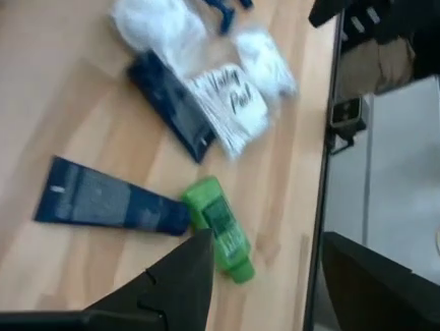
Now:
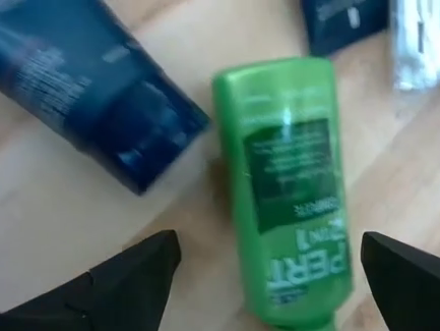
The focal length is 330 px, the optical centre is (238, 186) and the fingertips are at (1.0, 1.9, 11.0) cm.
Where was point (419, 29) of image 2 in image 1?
[227, 137]
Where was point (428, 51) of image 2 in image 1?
[233, 143]
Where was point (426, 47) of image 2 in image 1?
[232, 142]
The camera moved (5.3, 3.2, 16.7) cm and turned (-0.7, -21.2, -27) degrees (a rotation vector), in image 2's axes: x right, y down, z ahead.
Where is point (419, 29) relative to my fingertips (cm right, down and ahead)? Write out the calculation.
Same point in image 1: (227, 137)
Lens distortion: small
With the camera's turn undone = (227, 137) rotated by (0.7, 21.2, 27) degrees = (376, 160)
Shift in y = 160 − 29 = 131 px
Pixels from centre = 160 − 186 = -26 px
Depth = (focal length × move down − pixels from centre × move ahead) / shift = (330 × 3.2 − (-26) × 16.7) / 131 = (1056 − (-434.2)) / 131 = 1490.2 / 131 = 11.4 cm
Right of the camera = (x − centre x) × depth / focal length = (419 − 238) × 11.4 / 330 = 6.3 cm
Down from the camera = (y − centre y) × depth / focal length = (29 − 186) × 11.4 / 330 = -5.4 cm
From the fingertips = (right, down, depth) − fingertips = (6.3, -5.4, 11.4) − (1.0, 1.9, 11.0) = (5.3, -7.3, 0.4) cm
Would closing now pinch that exact spot? no
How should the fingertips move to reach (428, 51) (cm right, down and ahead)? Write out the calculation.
Same point in image 1: (233, 143)
Lens distortion: small
With the camera's turn undone = (233, 143) rotated by (0.7, 21.2, 27) degrees = (379, 168)
Shift in y = 168 − 51 = 117 px
Pixels from centre = 168 − 186 = -18 px
Depth = (focal length × move down − pixels from centre × move ahead) / shift = (330 × 3.2 − (-18) × 16.7) / 117 = (1056 − (-300.6)) / 117 = 1356.6 / 117 = 11.6 cm
Right of the camera = (x − centre x) × depth / focal length = (428 − 238) × 11.6 / 330 = 6.7 cm
Down from the camera = (y − centre y) × depth / focal length = (51 − 186) × 11.6 / 330 = -4.7 cm
From the fingertips = (right, down, depth) − fingertips = (6.7, -4.7, 11.6) − (1.0, 1.9, 11.0) = (5.7, -6.6, 0.6) cm
Would closing now pinch that exact spot? no
